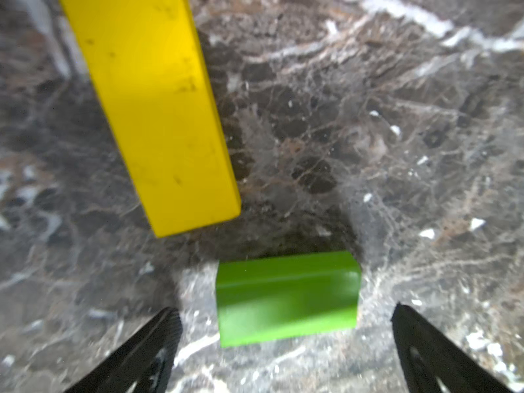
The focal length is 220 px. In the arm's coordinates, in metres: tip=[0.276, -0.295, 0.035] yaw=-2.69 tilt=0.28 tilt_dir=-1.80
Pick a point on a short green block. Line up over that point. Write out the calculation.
Short green block: at (287, 298)
Where the gripper would land: (283, 315)
Offset right in the picture ~ 0.000 m
Offset up in the picture ~ 0.014 m
Picture right, in the arm's axes = (cos(yaw), sin(yaw)) = (cos(-2.69), sin(-2.69)) = (-0.900, -0.436)
Picture up, in the arm's axes = (-sin(yaw), cos(yaw)) = (0.436, -0.900)
Move = offset right * picture right + offset up * picture up = 0.000 * (-0.900, -0.436) + 0.014 * (0.436, -0.900) = (0.006, -0.013) m
Target = tip + move = (0.276, -0.295) + (0.006, -0.013) = (0.282, -0.308) m
Length of the move = sqrt(0.006**2 + (-0.013)**2) = 0.014 m
Lined up before the move (within 0.02 m)? 0.014 < 0.02, so yes
